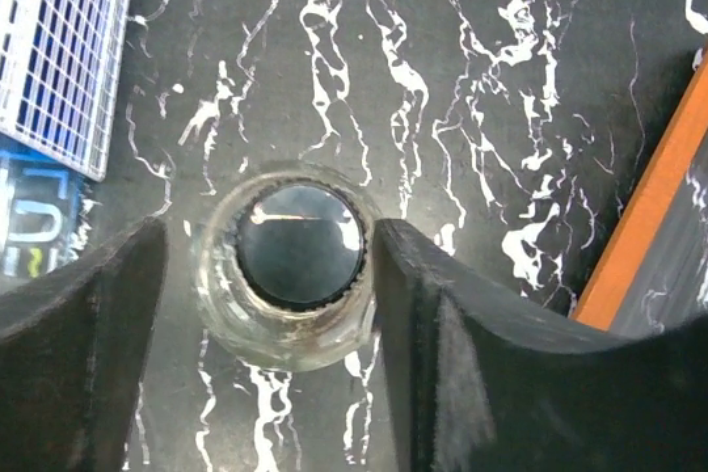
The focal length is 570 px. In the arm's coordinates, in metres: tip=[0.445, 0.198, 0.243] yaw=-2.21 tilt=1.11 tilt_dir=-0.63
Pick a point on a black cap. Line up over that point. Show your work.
Black cap: at (300, 239)
Spot straight below the gripper: (270, 230)
Gap right in the picture ≈ 0.009 m
Gap up in the picture ≈ -0.005 m
Picture right, in the arm's axes = (cos(yaw), sin(yaw)) = (cos(-2.21), sin(-2.21)) = (-0.597, -0.803)
Picture up, in the arm's axes = (-sin(yaw), cos(yaw)) = (0.803, -0.597)
Move = gap right × picture right + gap up × picture up = 0.009 × (-0.597, -0.803) + (-0.005) × (0.803, -0.597) = (-0.009, -0.004) m
New position = tip + move = (0.445, 0.198) + (-0.009, -0.004) = (0.436, 0.194) m
Length of the move = √((-0.009)² + (-0.004)²) = 0.010 m
Lined up to begin with (within 0.02 m)? 0.010 < 0.02, so yes
